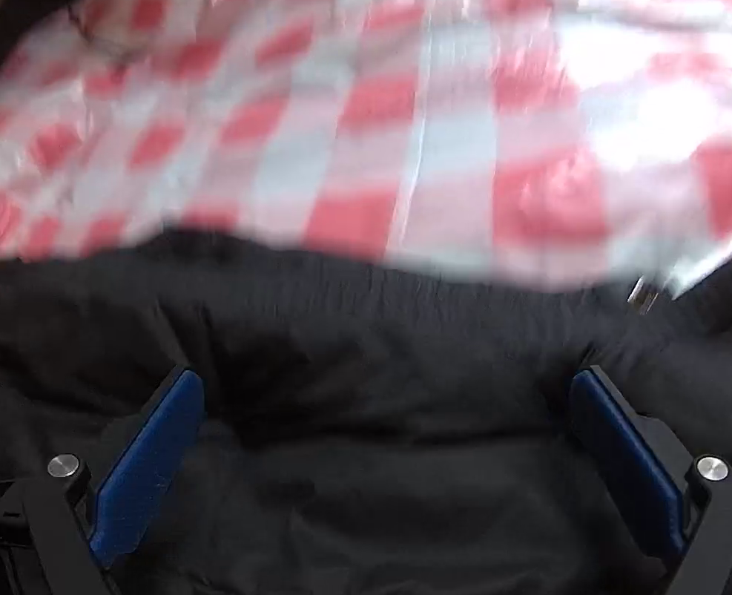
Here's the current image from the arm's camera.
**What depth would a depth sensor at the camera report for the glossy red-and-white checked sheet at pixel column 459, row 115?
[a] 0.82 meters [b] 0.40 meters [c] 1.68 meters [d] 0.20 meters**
d

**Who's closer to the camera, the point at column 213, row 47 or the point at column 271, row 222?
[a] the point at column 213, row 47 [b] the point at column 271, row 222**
b

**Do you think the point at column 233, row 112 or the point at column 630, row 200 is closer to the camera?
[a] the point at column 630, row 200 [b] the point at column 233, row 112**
a

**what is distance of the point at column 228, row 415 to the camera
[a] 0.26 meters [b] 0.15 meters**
b

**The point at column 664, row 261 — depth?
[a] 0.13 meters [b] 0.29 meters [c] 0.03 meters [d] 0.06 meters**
a

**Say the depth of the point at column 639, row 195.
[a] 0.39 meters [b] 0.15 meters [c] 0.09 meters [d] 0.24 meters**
b

